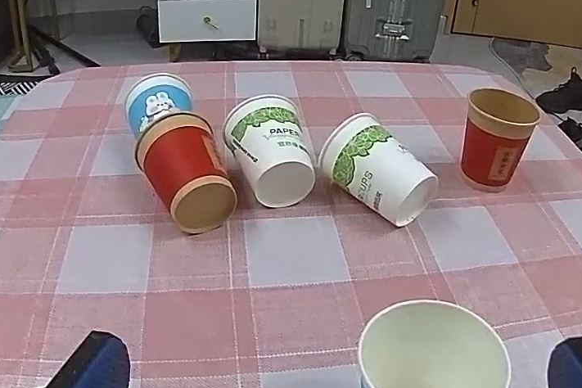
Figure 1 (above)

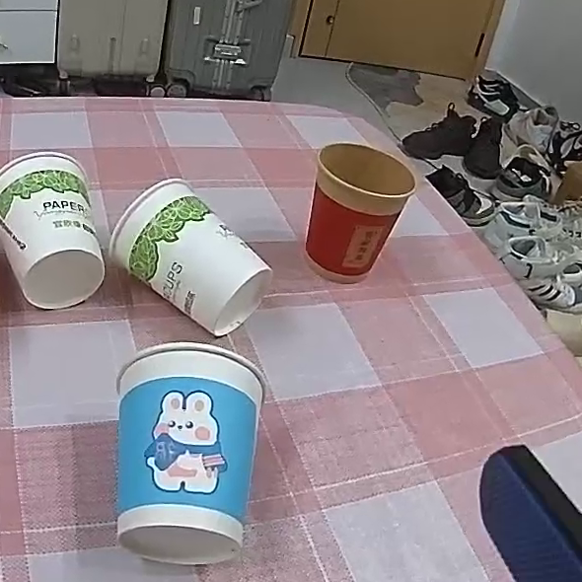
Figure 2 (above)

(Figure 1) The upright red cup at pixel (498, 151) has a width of 63 millimeters.
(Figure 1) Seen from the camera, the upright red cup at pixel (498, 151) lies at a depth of 450 millimeters.
